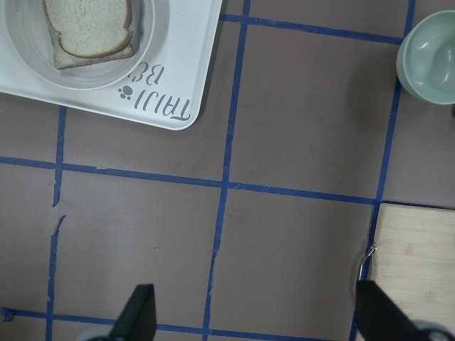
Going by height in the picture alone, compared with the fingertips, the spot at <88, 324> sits lower.
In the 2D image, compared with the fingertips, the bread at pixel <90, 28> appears higher.
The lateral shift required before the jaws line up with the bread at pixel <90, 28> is 19.8 cm to the left.
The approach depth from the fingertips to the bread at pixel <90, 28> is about 30.7 cm.
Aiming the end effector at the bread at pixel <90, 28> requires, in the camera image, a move up.
